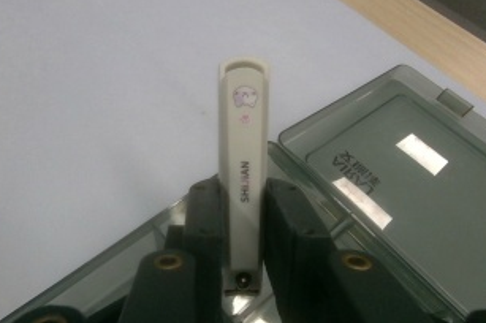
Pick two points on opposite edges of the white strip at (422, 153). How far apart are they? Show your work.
True span ≈ 2.7 cm
Edge pixels: (404, 139), (441, 169)
Span in the image = √((441 - 404)² + (169 - 139)²) = 48 px
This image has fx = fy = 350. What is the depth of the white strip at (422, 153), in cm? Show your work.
Distance = focal length × true span / span in the image = 350 × 2.7 / 48 = 19.7 cm
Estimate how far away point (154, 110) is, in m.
0.21
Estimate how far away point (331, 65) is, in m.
0.24
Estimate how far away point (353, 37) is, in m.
0.26
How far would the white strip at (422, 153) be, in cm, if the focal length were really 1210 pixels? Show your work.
Distance = focal length × true span / span in the image = 1210 × 2.7 / 48 = 68.1 cm
